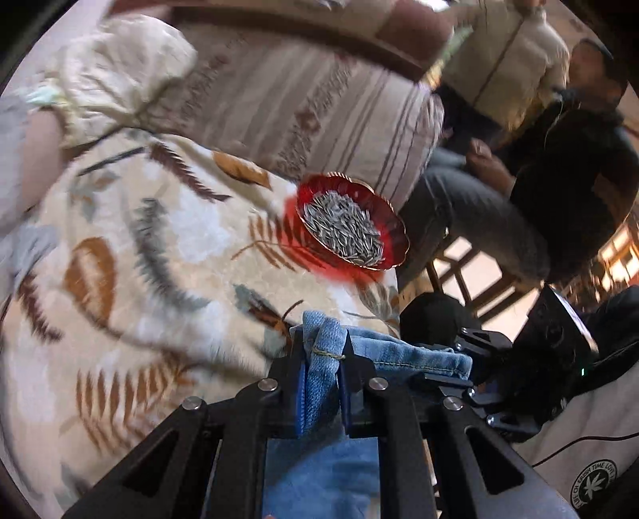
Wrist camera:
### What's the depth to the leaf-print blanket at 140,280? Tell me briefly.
The distance between the lens and the leaf-print blanket at 140,280 is 22.7 cm.

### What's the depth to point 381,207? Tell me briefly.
The distance between the lens and point 381,207 is 43.9 cm.

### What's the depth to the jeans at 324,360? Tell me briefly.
The distance between the lens and the jeans at 324,360 is 10.3 cm.

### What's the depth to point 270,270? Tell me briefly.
The distance between the lens and point 270,270 is 31.5 cm.

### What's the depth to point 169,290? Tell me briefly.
The distance between the lens and point 169,290 is 21.6 cm.

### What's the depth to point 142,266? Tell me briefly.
The distance between the lens and point 142,266 is 23.9 cm.

